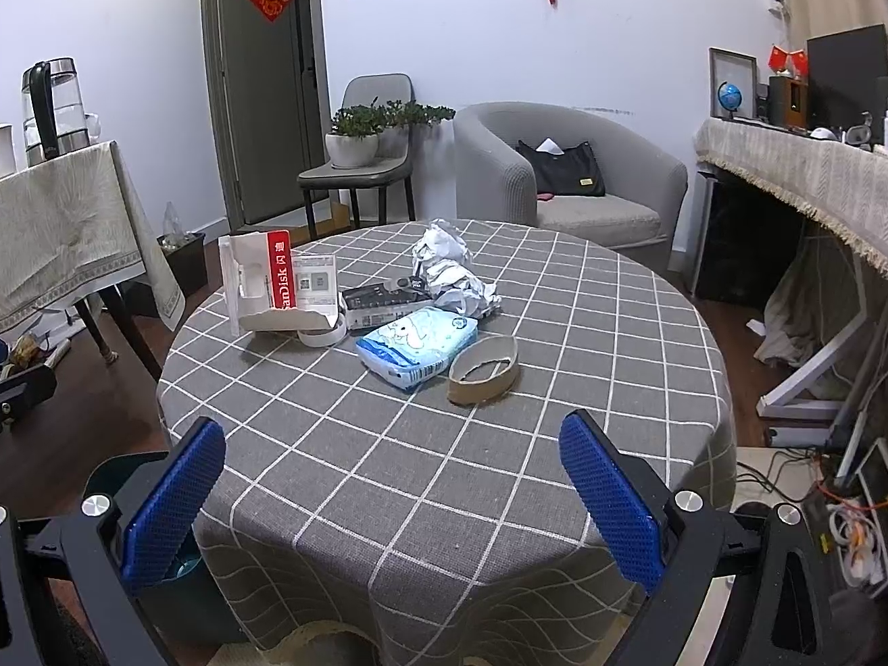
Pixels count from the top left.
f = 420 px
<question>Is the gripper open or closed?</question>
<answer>It's open</answer>
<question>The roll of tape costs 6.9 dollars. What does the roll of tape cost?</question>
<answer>6.9 dollars</answer>
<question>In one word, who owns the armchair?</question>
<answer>Unknown</answer>
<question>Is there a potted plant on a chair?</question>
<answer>Yes, there is</answer>
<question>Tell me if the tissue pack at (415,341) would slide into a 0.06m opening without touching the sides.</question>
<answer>No</answer>
